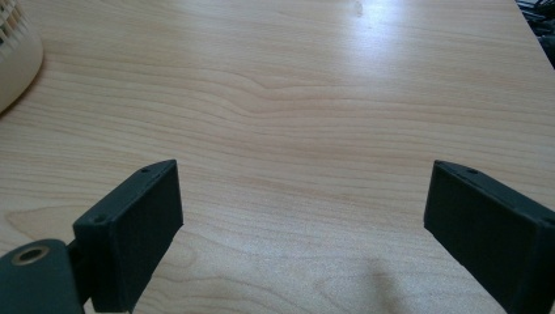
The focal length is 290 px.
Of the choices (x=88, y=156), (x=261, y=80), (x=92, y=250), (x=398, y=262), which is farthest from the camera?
(x=261, y=80)

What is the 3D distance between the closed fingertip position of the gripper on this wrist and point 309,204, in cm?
4.0

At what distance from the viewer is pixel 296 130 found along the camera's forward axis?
17.8 centimetres

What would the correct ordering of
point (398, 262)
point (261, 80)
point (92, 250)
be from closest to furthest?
point (92, 250) → point (398, 262) → point (261, 80)

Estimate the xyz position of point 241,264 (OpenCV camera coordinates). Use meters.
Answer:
(-0.016, 0.050, 0.130)

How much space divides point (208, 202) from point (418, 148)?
0.406 feet

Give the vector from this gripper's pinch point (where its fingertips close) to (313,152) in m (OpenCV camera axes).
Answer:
(0.013, -0.009, 0.055)

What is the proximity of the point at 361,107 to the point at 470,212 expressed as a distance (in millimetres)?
120

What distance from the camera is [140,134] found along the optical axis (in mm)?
178

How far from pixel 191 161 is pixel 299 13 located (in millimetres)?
181

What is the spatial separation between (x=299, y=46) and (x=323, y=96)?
0.201 feet

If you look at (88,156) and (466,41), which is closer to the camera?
(88,156)

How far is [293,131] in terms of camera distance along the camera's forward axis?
0.177m

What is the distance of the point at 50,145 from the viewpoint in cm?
17.4

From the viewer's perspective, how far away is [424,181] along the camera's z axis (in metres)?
0.155

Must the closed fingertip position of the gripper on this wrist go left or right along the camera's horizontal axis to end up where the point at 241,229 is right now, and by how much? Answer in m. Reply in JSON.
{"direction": "left", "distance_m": 0.026}

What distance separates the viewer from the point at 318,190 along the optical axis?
15.2cm

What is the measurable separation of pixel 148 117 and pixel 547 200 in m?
0.234

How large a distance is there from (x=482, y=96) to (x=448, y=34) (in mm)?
75

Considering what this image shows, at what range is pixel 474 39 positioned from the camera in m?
0.230

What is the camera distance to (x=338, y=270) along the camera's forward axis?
12.8 cm

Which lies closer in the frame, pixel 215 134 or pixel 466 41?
pixel 215 134

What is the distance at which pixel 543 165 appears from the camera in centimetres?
15.9

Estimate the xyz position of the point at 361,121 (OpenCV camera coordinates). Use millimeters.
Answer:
(54, -23, 181)

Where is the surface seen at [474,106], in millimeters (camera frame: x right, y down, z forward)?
(130, -33, 186)

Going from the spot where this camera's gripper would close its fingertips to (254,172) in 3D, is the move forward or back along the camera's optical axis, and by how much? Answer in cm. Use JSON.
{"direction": "forward", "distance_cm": 4.8}

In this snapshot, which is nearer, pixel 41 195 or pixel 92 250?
pixel 92 250
